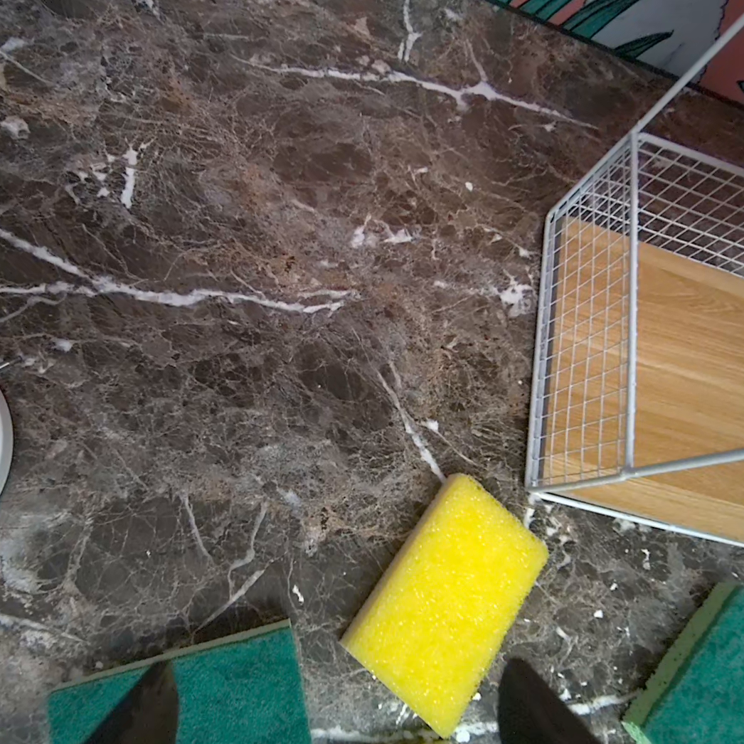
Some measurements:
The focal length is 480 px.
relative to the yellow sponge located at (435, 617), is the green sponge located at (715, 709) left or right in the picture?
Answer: right
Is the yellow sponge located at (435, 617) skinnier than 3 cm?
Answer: nope
